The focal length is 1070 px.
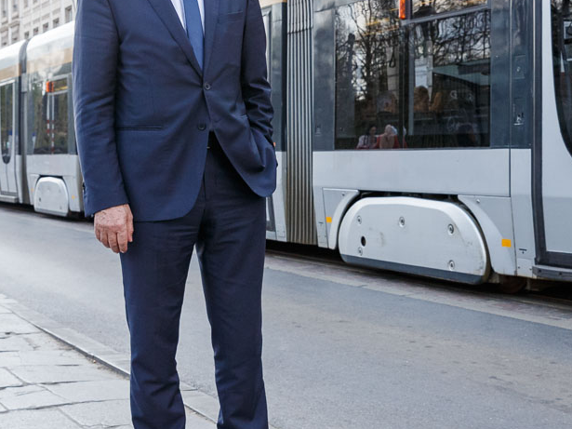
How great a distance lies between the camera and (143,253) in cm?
342

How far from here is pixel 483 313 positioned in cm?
760

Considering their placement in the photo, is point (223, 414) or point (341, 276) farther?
point (341, 276)

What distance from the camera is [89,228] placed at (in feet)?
55.3

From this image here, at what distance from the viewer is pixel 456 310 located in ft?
25.5

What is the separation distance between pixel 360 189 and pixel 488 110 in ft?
6.28

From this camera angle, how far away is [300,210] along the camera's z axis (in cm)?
1060

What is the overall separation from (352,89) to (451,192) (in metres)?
1.79

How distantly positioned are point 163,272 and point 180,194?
255 millimetres

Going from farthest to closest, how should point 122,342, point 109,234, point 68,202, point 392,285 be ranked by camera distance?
point 68,202, point 392,285, point 122,342, point 109,234

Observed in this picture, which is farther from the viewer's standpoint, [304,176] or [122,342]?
[304,176]

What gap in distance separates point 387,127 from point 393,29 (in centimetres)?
85

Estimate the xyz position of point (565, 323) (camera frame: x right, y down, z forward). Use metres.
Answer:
(1.88, 0.74, 7.06)

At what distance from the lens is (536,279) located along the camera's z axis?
8371mm

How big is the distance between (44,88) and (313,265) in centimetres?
1017

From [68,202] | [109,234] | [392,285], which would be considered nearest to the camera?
[109,234]

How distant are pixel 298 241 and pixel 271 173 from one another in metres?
7.22

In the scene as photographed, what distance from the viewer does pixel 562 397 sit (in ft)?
16.6

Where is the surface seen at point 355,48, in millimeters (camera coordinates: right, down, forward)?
(625, -1491, 9540)

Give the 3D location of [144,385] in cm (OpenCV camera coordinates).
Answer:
(-43, 53, 343)

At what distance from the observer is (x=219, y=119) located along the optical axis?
3.42 metres

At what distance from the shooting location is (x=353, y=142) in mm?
9569

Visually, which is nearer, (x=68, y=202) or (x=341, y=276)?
(x=341, y=276)
